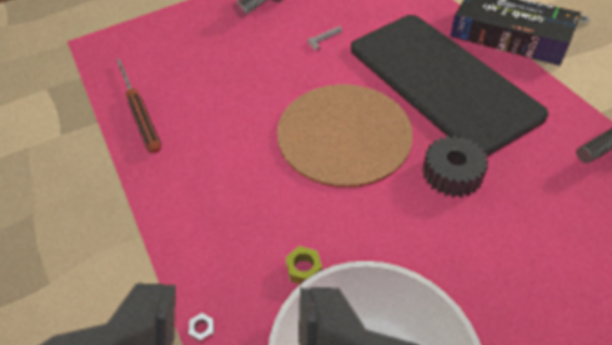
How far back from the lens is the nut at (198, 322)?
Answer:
31.6 cm or so.
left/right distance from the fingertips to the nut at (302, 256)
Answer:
3.7 cm to the right, approximately.
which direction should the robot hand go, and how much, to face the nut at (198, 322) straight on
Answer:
Slide 2.4 cm to the left and 8.3 cm down.
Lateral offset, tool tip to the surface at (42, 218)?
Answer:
Approximately 13.5 cm to the left.
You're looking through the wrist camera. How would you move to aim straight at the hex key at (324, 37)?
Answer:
Adjust 7.0 cm to the right and 8.7 cm up.
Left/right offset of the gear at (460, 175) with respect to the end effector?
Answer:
13.7 cm to the right or so.
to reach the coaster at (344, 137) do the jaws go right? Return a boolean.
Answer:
true
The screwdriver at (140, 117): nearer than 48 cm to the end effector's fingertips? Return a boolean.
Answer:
true
